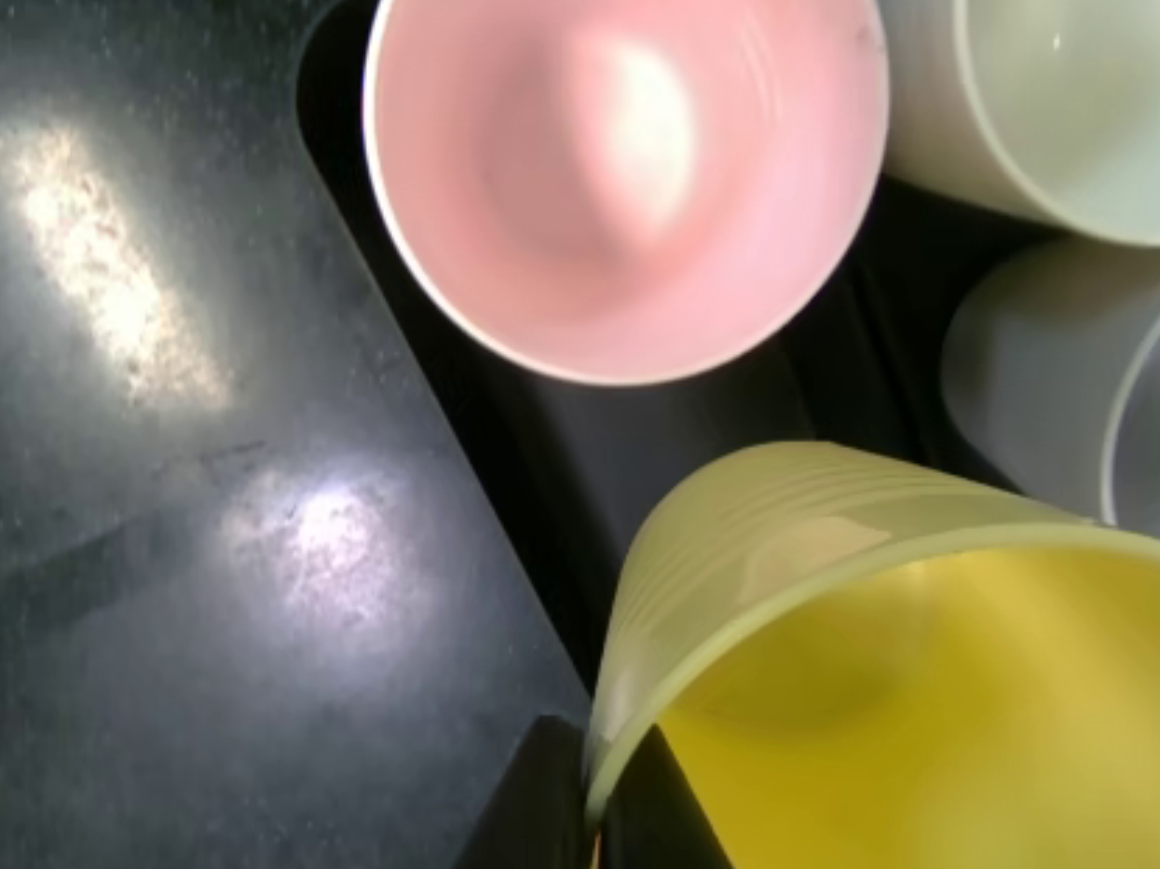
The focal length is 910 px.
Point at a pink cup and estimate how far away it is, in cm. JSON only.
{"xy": [627, 138], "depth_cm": 19.7}
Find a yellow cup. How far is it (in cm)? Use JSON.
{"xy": [1044, 753], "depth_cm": 12.8}
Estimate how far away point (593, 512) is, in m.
0.234
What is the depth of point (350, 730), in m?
0.248
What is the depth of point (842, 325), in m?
0.220
